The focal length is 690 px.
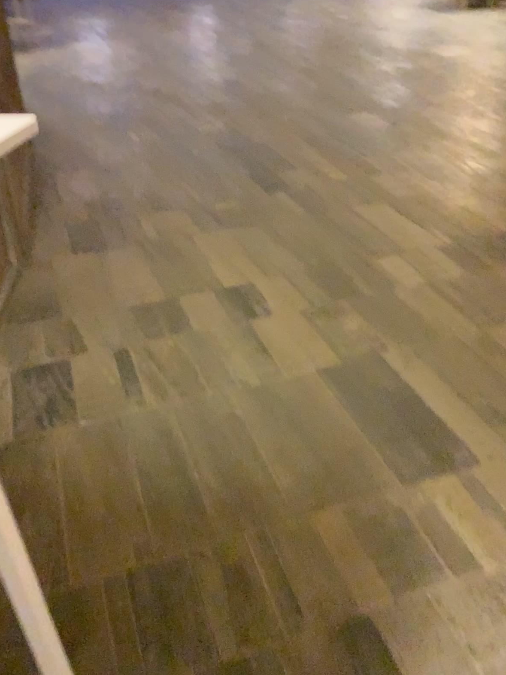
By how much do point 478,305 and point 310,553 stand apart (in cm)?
143

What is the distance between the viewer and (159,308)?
280 centimetres

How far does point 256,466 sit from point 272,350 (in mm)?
612

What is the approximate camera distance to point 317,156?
176 inches

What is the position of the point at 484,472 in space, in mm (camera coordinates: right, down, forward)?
(638, 372, 1909)

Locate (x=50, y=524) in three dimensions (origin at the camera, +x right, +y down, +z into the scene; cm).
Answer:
(-52, 48, 179)

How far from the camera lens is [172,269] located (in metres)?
3.11

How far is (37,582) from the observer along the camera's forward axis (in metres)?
1.63

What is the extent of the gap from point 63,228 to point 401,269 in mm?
1750

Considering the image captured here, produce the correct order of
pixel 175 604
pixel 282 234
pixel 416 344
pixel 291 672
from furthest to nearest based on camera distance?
pixel 282 234 → pixel 416 344 → pixel 175 604 → pixel 291 672

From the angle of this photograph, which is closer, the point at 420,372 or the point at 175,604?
the point at 175,604

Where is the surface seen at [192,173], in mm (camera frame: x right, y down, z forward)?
(-385, -1034, 4309)

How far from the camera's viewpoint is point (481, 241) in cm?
326

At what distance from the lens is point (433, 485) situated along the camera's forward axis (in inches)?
74.0

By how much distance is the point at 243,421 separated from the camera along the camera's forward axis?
2.15m

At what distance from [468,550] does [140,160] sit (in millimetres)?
3584

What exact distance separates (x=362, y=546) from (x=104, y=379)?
110cm

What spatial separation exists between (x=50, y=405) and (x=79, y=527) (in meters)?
0.58

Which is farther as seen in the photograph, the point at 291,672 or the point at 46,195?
the point at 46,195

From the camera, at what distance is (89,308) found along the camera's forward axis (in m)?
2.82

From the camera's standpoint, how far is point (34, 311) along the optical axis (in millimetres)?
2807

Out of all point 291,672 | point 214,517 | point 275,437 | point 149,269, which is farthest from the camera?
point 149,269

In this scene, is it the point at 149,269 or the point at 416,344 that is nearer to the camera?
the point at 416,344
